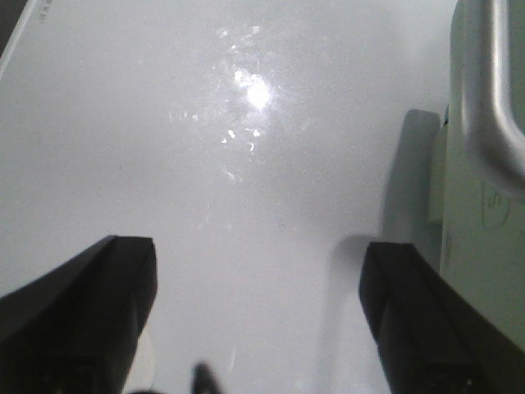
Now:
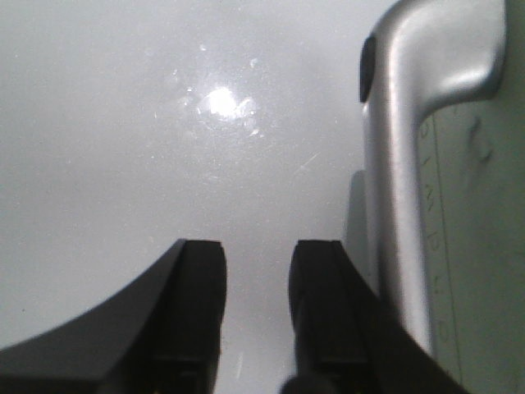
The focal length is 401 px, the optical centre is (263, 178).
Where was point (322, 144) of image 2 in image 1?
[386, 83]
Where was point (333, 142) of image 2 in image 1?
[395, 83]
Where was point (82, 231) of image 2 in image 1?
[177, 118]
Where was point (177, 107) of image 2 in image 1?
[266, 34]
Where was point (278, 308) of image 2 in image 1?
[331, 207]
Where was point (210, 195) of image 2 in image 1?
[285, 109]
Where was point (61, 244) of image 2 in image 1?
[159, 125]
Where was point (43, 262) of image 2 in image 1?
[143, 136]
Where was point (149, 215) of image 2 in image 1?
[233, 115]
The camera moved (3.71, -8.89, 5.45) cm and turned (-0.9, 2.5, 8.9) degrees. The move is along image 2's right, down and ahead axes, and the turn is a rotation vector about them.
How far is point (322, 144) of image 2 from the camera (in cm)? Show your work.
Match in image 1: (386, 83)
Lens distortion: small
With the camera's turn undone = (386, 83) rotated by (0.9, -2.5, -8.9) degrees = (351, 61)
Parallax in y = 61 - 144 = -83 px
Pixels from centre = 61 - 178 = -117 px
Depth = (focal length * move down - pixels from centre * move ahead) / parallax = (401 * (-8.89) - (-117) * 5.45) / (-83) = (-3564.89 - (-637.65)) / (-83) = -2927.24 / (-83) = 35.3 cm
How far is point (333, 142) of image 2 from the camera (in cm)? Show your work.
Match in image 1: (395, 83)
Lens distortion: small
With the camera's turn undone = (395, 83) rotated by (0.9, -2.5, -8.9) degrees = (360, 60)
Parallax in y = 60 - 142 = -82 px
Pixels from centre = 60 - 178 = -118 px
Depth = (focal length * move down - pixels from centre * move ahead) / parallax = (401 * (-8.89) - (-118) * 5.45) / (-82) = (-3564.89 - (-643.1)) / (-82) = -2921.79 / (-82) = 35.6 cm
